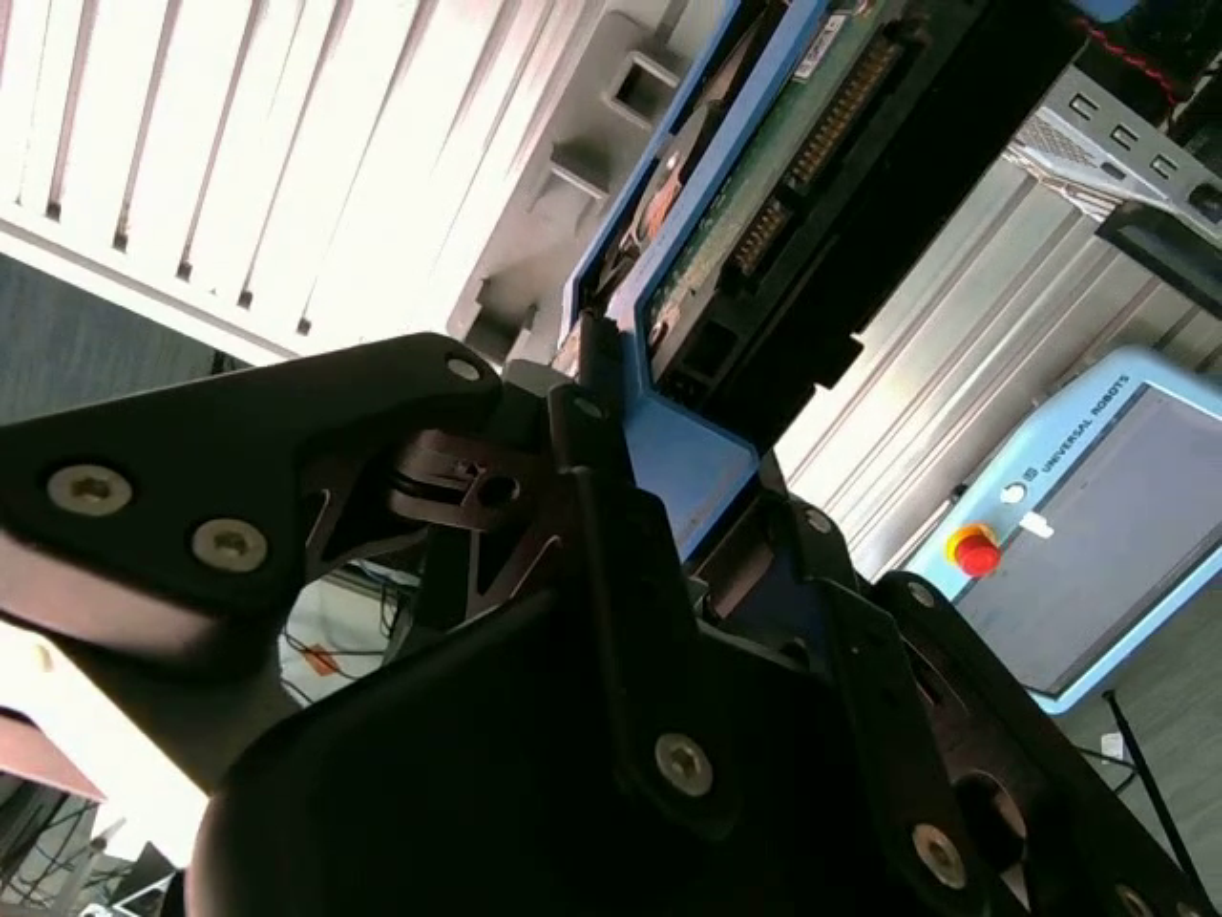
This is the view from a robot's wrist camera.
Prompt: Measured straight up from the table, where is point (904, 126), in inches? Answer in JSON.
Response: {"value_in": 14.1}

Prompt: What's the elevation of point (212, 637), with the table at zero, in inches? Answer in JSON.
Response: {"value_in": 16.9}

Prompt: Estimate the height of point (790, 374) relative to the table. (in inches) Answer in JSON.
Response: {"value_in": 14.1}

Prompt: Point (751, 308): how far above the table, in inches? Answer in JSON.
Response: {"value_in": 14.0}

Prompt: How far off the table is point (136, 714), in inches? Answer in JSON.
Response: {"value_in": 17.0}

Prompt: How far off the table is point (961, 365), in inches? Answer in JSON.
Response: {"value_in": 0.0}

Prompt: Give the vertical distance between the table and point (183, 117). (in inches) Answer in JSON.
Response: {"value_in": 0.0}

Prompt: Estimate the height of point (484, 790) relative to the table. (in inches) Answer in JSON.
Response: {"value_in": 17.2}

